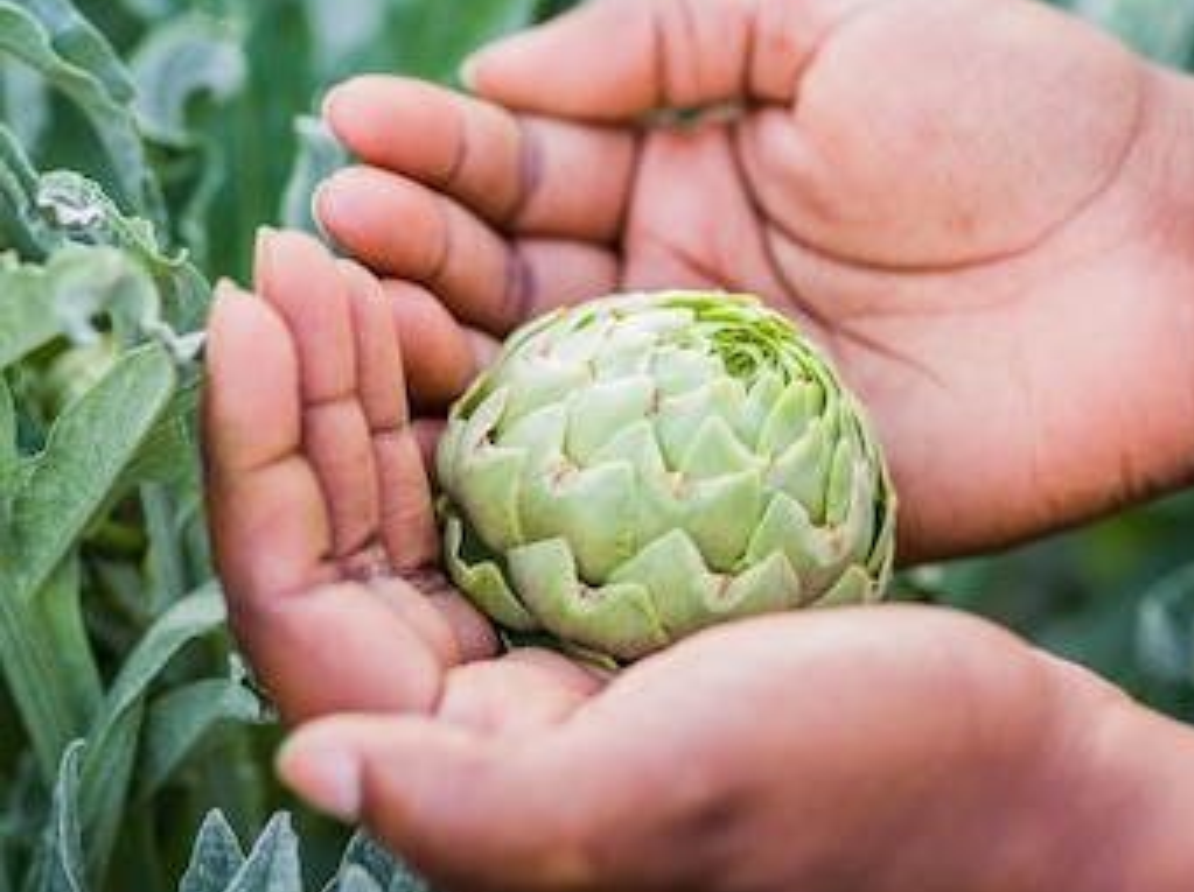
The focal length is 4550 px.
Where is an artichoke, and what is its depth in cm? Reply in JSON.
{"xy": [660, 477], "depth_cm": 81.6}
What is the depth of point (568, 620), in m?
0.82
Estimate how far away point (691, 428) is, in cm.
82.0
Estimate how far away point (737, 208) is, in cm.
95.6
